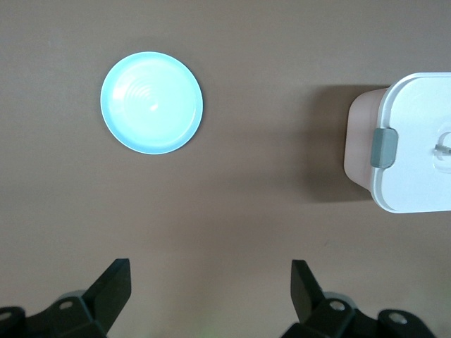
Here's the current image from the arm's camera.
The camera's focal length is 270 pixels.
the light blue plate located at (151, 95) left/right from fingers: 13.5 centimetres left.
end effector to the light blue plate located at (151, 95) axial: 36.6 centimetres.
